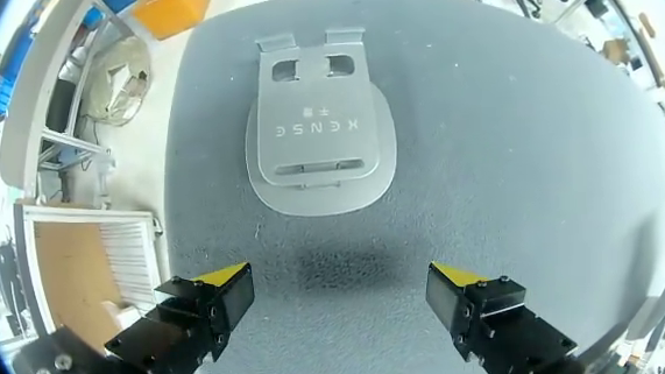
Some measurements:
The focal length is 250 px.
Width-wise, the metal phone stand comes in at 0.09 metres.
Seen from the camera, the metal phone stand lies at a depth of 0.12 metres.
